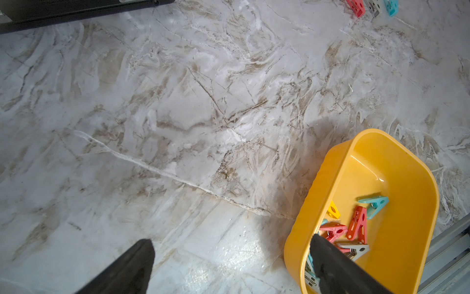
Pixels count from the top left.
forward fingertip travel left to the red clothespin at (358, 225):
12.8 centimetres
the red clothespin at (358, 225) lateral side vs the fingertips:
Right
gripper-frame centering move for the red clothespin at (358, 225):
20.5 centimetres right; 13.3 centimetres down
